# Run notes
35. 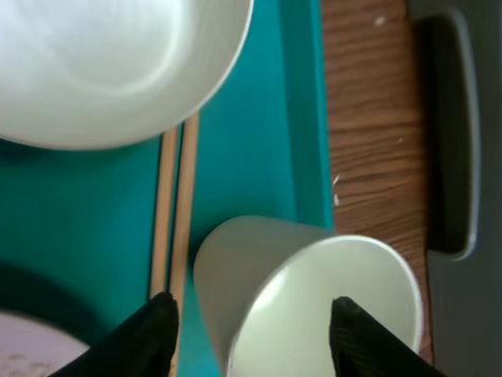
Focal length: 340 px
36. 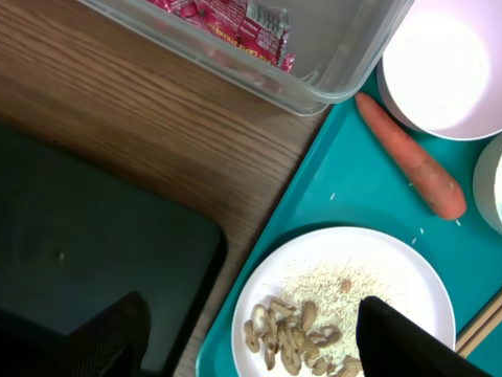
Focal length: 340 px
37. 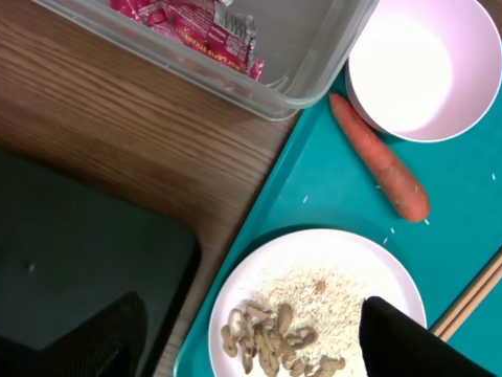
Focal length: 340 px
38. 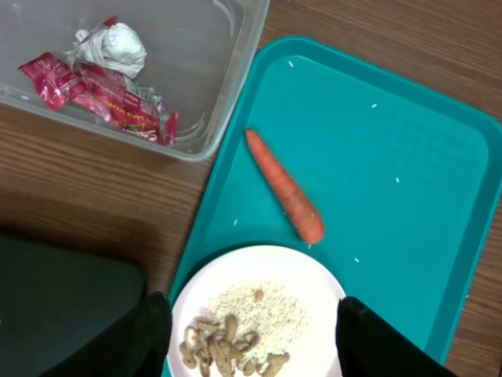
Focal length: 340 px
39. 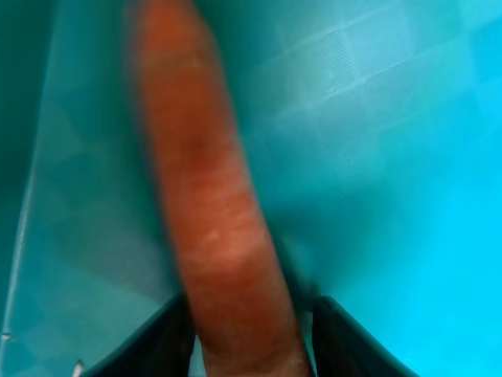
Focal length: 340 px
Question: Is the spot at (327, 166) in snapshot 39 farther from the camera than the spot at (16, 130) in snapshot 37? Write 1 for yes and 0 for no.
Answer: 0

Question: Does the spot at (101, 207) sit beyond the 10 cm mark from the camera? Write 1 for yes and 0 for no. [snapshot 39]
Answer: 0

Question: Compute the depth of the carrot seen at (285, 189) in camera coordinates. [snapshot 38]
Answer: 33 cm

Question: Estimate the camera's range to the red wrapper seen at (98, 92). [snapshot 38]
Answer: 30 cm

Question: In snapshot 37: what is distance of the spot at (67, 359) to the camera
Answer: 6 cm

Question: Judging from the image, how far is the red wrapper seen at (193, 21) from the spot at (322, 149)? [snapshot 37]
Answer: 14 cm

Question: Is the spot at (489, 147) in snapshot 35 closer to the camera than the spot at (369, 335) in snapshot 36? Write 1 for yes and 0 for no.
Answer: 0

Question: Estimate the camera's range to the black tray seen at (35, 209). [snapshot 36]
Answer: 29 cm

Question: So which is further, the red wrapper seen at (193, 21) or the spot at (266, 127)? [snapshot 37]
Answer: the spot at (266, 127)

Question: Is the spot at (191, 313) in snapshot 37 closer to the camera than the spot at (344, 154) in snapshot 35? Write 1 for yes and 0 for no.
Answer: 0

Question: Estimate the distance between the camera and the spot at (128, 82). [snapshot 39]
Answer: 8 cm

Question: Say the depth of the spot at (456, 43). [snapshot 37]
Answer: 27 cm

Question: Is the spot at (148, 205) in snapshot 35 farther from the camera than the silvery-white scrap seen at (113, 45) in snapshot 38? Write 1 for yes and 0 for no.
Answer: 0

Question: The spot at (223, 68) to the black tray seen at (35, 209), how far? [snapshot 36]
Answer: 20 cm

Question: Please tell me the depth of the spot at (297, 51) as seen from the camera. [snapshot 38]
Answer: 34 cm

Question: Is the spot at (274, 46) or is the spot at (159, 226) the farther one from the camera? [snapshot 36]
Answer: the spot at (159, 226)

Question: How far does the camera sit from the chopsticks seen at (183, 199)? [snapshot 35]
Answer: 17 cm

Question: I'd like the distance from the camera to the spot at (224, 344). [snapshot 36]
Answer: 30 cm

